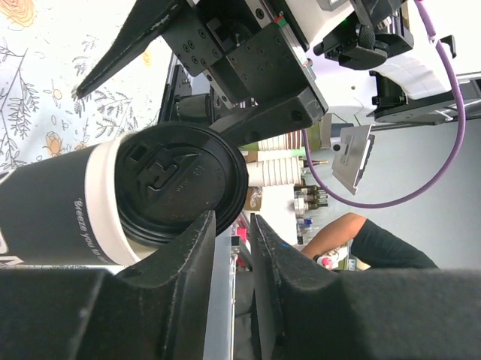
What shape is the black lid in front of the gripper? Round
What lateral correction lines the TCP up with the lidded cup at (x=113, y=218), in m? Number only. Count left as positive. +0.059
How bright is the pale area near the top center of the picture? It is very bright and looks washed out, with little detail visible.
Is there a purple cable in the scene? Yes, a purple cable curves along the right side of the photo.
